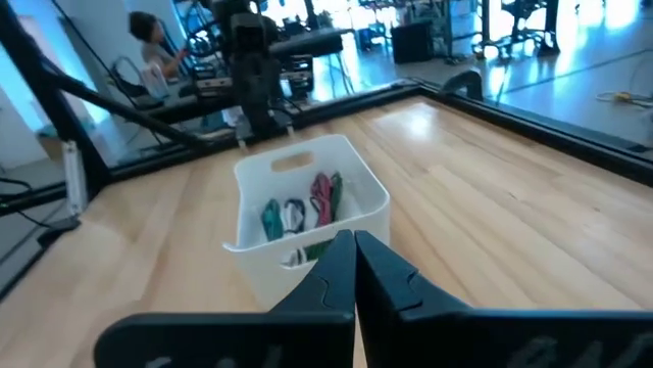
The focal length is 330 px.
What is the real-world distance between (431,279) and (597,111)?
2.731 m

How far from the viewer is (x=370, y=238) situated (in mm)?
97

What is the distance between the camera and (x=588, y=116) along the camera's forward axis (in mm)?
2236

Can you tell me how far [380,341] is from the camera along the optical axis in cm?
7.2

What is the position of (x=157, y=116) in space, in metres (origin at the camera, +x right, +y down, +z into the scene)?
(-0.513, -0.216, 1.010)

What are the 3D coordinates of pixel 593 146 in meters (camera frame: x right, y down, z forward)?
(0.313, -0.046, 0.377)

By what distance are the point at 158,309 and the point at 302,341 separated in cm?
35.2

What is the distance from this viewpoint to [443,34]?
453.0 centimetres

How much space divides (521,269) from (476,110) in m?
0.370

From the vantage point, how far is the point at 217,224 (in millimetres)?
448

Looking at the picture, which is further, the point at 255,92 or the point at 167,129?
the point at 167,129

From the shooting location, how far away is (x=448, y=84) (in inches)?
25.56

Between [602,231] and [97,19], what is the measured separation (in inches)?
208.63

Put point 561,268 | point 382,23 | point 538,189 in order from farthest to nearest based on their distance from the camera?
point 382,23 > point 538,189 > point 561,268

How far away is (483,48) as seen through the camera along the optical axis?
4233 mm

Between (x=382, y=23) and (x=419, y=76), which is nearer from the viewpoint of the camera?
(x=419, y=76)

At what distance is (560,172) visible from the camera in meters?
0.375

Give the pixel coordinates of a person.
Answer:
[154, 37]
